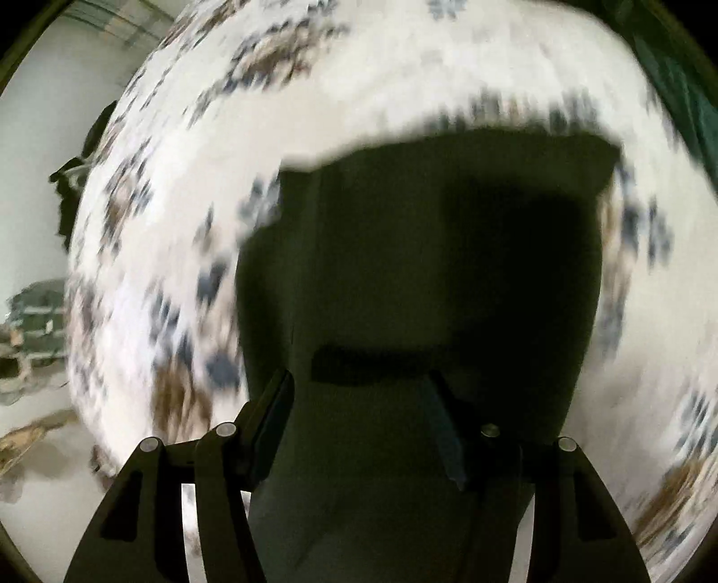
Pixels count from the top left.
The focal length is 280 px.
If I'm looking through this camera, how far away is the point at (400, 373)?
15.7cm.
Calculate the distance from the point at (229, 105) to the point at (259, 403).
39.0cm.
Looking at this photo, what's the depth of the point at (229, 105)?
27.4cm.
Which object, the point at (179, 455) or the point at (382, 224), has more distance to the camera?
The point at (382, 224).
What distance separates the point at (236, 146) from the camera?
26.3cm.
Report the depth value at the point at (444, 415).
8.4cm.
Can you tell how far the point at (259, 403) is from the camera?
8.8cm.
